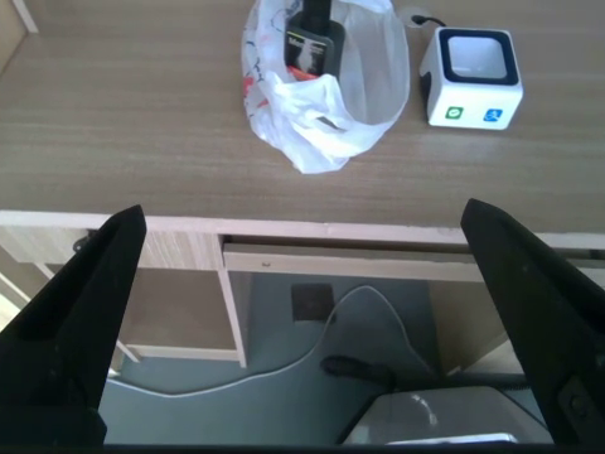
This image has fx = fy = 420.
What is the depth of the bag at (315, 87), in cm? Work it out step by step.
True size: about 19.7 cm
Edge pixels: (243, 87), (409, 87)
Apparent size = 409 - 243 = 166 px
Depth = focal length * true size / apparent size = 420 * 19.7 / 166 = 49.8 cm
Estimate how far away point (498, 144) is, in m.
0.502
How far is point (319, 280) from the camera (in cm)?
118.7
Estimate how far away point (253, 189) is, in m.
0.457
